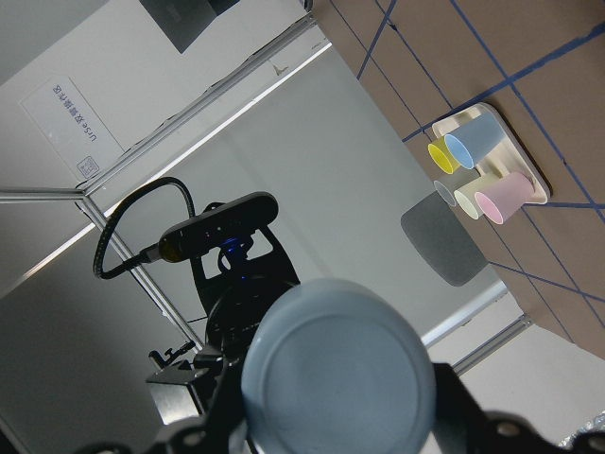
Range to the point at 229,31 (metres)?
2.461 metres
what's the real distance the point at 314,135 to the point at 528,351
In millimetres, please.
1719 millimetres
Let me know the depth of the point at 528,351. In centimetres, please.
247.5 centimetres
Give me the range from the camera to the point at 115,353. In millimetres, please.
2579 millimetres
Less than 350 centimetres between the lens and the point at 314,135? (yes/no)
yes
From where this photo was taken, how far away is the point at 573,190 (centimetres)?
70.9 centimetres
